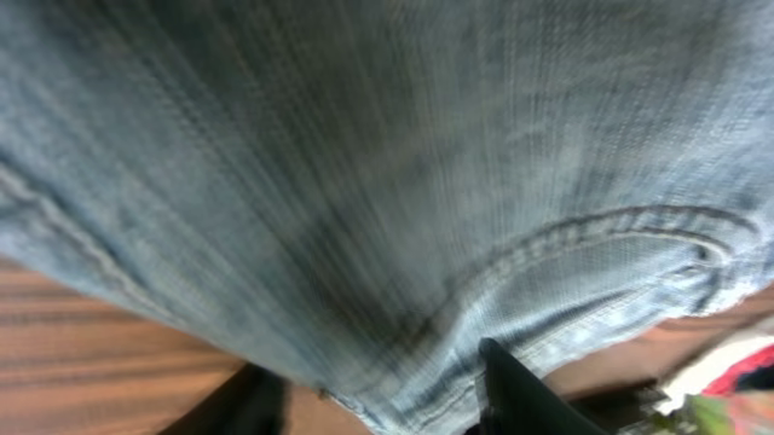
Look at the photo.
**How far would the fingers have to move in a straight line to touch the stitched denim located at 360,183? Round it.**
Around 2 in, I'd say.

